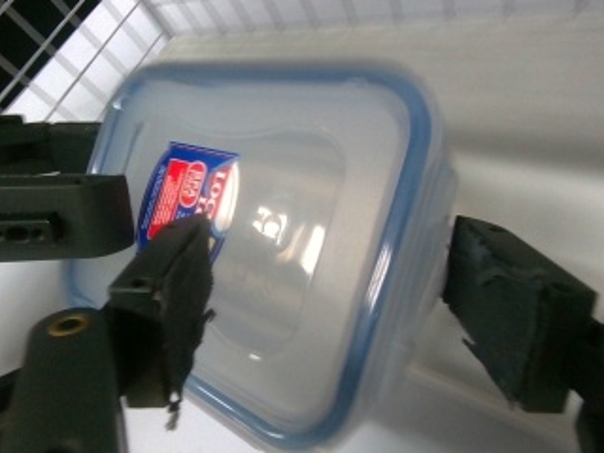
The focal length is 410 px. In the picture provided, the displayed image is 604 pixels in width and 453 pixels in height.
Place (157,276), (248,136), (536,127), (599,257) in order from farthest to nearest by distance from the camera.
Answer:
(536,127), (599,257), (248,136), (157,276)

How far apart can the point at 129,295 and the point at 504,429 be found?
113 mm

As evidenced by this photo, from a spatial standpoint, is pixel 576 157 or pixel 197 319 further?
pixel 576 157

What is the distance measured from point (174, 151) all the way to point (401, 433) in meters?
0.111

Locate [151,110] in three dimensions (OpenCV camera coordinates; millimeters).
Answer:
(-46, -35, 123)

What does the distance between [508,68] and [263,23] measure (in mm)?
153

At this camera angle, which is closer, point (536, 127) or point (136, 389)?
point (136, 389)

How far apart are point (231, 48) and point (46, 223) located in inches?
7.82

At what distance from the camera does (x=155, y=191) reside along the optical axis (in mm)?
115

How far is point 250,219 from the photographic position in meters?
0.093

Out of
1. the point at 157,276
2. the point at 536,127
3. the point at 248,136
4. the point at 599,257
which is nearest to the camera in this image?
the point at 157,276

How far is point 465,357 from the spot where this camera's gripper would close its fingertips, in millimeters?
57

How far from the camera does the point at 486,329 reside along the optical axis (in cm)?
8.0

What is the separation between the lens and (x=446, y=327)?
13.1cm

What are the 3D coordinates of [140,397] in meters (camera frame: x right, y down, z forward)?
(-0.028, 0.029, 0.069)

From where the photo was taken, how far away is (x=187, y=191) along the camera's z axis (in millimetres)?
104

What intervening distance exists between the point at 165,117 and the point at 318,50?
136mm

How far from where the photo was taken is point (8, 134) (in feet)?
0.507

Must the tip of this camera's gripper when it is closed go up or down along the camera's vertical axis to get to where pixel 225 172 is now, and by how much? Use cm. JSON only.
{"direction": "up", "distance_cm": 1.9}

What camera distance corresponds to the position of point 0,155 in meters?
0.156

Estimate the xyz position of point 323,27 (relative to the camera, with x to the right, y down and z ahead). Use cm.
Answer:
(1.2, -11.4, 23.4)

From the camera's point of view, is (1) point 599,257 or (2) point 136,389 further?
(1) point 599,257

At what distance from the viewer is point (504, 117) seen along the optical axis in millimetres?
157

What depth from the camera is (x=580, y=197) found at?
13.2 cm

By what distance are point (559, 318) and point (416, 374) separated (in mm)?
78

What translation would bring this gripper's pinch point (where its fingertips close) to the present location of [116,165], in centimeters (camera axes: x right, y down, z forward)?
(-7.0, -2.8, 2.9)

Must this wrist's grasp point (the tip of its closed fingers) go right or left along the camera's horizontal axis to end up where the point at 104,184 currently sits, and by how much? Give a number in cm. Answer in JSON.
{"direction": "left", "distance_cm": 5.4}
